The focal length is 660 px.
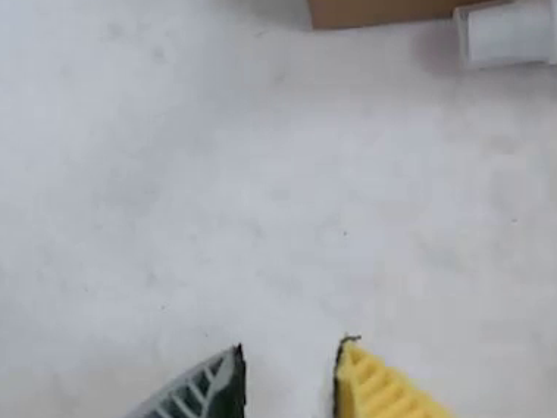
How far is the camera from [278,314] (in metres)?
0.183

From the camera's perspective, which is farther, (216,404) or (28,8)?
(28,8)

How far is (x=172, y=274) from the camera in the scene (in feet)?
0.632

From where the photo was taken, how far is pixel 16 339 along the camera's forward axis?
0.192 meters

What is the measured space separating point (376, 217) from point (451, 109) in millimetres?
41

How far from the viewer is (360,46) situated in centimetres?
21.6

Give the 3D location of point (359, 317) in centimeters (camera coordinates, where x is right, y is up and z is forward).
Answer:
(2.2, -2.9, 17.9)

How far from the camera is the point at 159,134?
0.702ft

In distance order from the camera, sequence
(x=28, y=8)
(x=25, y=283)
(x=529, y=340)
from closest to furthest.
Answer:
(x=529, y=340) < (x=25, y=283) < (x=28, y=8)

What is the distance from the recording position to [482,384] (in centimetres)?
16.6

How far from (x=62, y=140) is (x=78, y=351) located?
0.071 metres

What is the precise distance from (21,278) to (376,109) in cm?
11.9

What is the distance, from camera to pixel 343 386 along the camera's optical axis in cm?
12.2

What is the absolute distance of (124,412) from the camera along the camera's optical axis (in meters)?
0.178

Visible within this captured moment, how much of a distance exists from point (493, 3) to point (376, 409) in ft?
0.435

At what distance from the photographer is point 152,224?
0.201 metres

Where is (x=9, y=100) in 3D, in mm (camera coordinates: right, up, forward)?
(-91, 36, 229)

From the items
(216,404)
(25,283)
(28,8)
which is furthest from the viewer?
(28,8)

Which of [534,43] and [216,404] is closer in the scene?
[216,404]

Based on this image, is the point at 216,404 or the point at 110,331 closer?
the point at 216,404

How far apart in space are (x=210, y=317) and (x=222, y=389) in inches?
2.79

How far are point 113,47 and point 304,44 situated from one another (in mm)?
66

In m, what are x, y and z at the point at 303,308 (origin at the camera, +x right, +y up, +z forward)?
(0.007, -0.028, 0.182)
